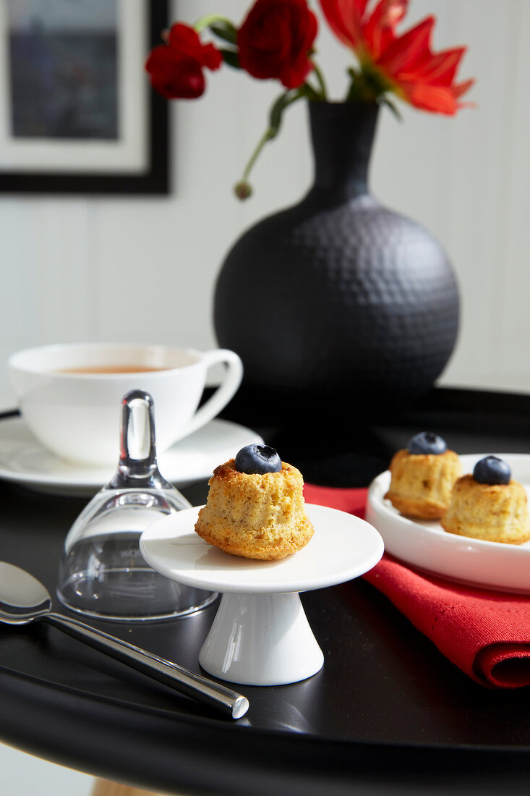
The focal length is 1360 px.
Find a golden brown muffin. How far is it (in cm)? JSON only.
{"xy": [255, 512], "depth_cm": 49.7}
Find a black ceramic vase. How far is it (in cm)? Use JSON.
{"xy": [338, 291], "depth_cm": 83.8}
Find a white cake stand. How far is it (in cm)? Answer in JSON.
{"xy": [262, 593], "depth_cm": 47.1}
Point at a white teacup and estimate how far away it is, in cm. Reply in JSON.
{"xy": [100, 388], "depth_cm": 70.9}
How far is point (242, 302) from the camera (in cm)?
86.1
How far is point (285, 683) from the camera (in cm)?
49.4
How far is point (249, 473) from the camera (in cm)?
50.9
